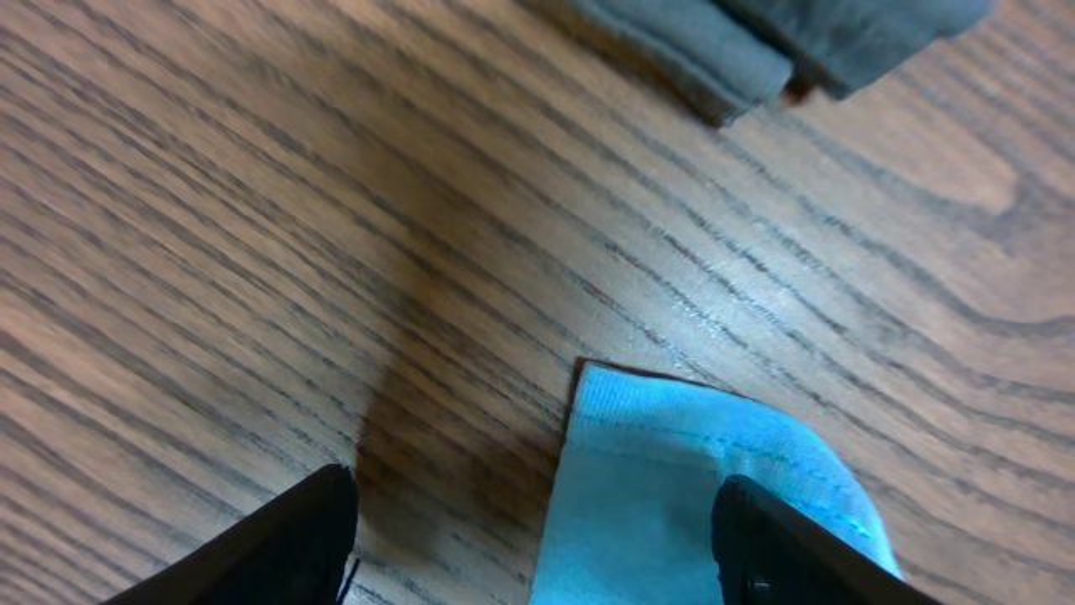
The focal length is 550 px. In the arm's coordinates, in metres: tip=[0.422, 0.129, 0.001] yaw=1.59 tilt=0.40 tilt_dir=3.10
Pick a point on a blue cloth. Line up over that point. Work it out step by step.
Blue cloth: at (665, 436)
Going straight down, the gripper lands at: (533, 481)
Offset right in the image ≈ 0.024 m
Offset up in the image ≈ 0.010 m
Image right, in the arm's axes = (cos(yaw), sin(yaw)) = (cos(1.59), sin(1.59)) = (-0.019, 1.000)
Image up, in the arm's axes = (-sin(yaw), cos(yaw)) = (-1.000, -0.019)
Move = offset right * image right + offset up * image up = 0.024 * (-0.019, 1.000) + 0.010 * (-1.000, -0.019) = (-0.010, 0.024) m
New position = tip + move = (0.422, 0.129) + (-0.010, 0.024) = (0.412, 0.153) m
Length of the move = sqrt((-0.010)^2 + 0.024^2) = 0.026 m
Lined up before moving (within 0.02 m)? 0.026 >= 0.02, so no
